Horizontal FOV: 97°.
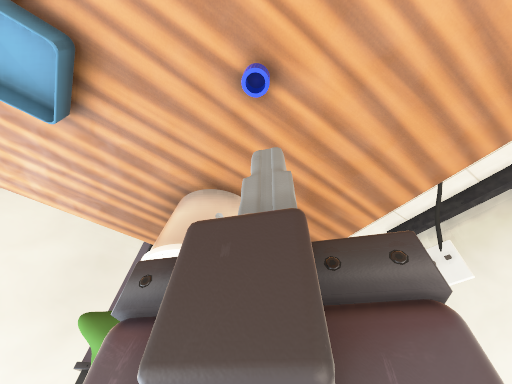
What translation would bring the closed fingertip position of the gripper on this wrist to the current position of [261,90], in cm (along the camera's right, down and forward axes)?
(-0.4, -8.7, 7.6)

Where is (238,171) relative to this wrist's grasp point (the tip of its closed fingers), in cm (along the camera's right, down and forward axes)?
(-3.5, -1.2, 16.8)

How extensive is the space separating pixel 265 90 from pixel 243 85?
2.3 cm

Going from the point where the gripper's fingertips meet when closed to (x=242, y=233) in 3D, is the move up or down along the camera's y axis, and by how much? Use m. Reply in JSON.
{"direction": "down", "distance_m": 0.028}

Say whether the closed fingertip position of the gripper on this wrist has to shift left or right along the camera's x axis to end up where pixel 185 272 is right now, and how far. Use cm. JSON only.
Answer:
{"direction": "left", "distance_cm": 2.5}

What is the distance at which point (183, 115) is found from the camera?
0.896ft

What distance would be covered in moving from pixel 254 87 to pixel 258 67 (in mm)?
28

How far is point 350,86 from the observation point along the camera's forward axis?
238 mm

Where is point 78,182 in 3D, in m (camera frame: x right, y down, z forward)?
(-0.285, -0.015, 0.363)

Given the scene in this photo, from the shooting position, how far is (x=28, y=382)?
89.6cm

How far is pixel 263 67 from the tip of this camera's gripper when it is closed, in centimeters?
12.6

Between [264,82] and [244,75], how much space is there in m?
0.027

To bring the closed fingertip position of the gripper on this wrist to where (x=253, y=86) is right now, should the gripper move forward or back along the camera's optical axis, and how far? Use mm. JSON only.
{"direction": "forward", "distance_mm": 86}

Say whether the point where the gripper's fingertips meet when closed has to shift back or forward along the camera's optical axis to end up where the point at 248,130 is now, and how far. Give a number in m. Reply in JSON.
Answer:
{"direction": "forward", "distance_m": 0.124}

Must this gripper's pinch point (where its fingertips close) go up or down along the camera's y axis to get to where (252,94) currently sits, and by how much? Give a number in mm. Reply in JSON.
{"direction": "up", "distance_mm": 83}

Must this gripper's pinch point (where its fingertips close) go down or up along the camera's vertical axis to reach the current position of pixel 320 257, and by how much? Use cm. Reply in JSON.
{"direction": "down", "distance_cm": 3.8}

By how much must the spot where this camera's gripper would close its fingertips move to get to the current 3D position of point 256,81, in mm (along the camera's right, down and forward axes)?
(-9, -99, 82)

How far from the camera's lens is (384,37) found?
208mm

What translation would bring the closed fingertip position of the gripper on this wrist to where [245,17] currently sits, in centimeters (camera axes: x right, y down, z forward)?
(-2.0, -14.0, 4.8)

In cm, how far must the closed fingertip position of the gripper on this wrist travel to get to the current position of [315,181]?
18.7
